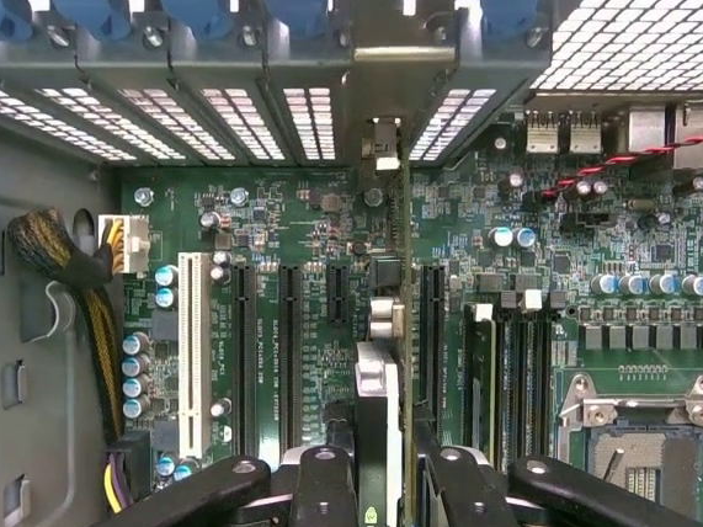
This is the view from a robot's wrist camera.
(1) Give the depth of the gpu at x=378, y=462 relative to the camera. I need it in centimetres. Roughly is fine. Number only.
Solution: 13
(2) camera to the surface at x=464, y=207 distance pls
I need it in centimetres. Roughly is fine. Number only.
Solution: 21
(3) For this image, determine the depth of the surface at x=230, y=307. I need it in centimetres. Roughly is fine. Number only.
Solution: 21
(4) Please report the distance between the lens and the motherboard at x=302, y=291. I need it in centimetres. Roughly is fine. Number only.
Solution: 21
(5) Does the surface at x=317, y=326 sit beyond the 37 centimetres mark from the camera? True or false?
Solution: false
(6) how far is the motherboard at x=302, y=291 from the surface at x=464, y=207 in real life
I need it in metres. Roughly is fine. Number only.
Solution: 0.08
